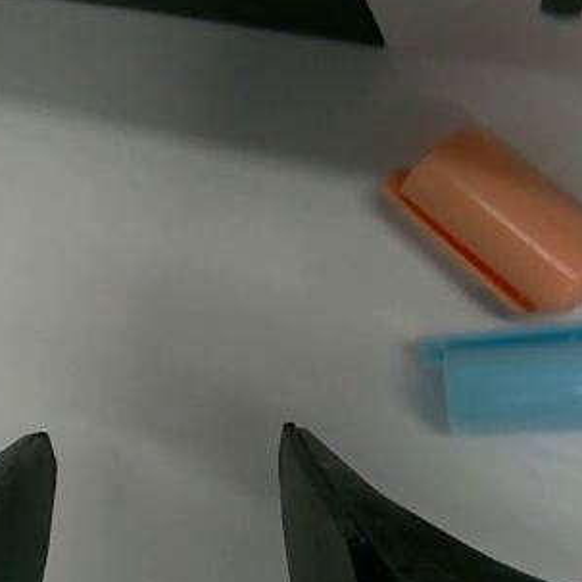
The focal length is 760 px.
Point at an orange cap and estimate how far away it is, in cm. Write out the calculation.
Location: (506, 221)
Opposite edges: (464, 264), (543, 177)
Size in pixels = sqrt((543 - 464)**2 + (264 - 177)**2) = 118 px
Physical size ~ 2.2 cm
Depth = focal length * physical size / size in pixels = 760 * 2.2 / 118 = 14.2 cm
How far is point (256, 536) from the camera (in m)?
0.19
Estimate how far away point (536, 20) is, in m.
0.13
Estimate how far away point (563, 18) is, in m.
0.13
